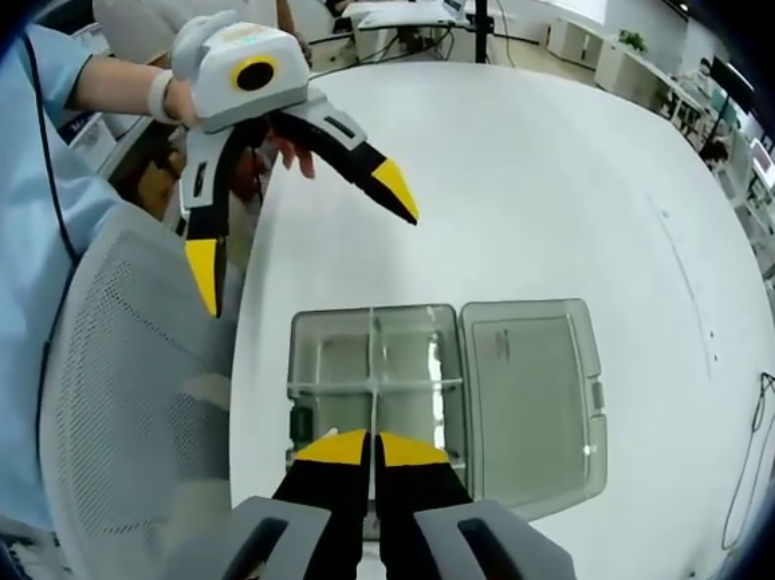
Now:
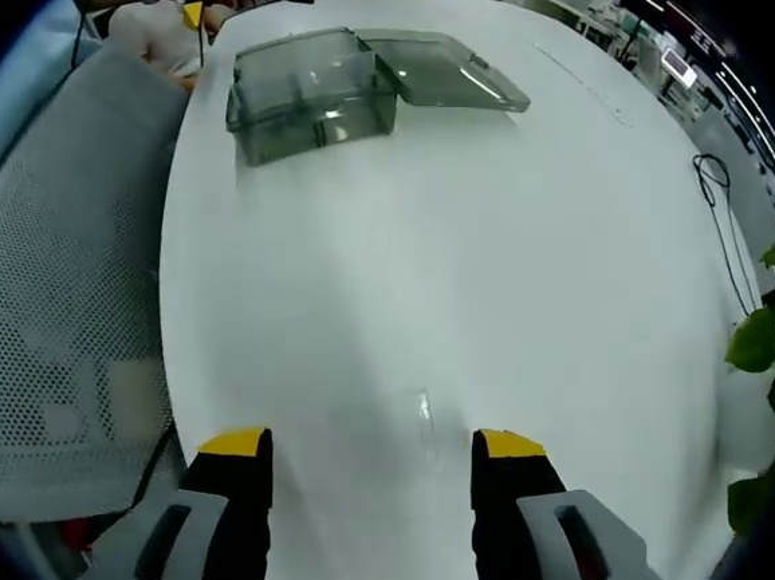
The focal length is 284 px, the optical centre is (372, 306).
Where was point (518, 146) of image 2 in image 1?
[563, 511]
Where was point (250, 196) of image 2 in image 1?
hidden
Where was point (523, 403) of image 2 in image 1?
out of view
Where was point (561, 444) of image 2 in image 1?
out of view
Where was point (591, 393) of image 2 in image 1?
out of view
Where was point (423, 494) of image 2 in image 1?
out of view
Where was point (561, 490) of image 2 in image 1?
on the gripper
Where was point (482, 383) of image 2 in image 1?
out of view
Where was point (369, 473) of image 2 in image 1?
out of view
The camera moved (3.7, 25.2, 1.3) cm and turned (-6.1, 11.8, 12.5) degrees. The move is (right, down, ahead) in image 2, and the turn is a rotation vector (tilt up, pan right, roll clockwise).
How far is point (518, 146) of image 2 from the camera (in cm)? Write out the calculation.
Match in image 1: (563, 511)
Lens distortion: too large to triangulate
Estimated depth ~ 18.6 cm
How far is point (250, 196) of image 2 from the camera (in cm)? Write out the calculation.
Match in image 1: hidden, so can't triangulate
Estimated depth ~ 17.1 cm
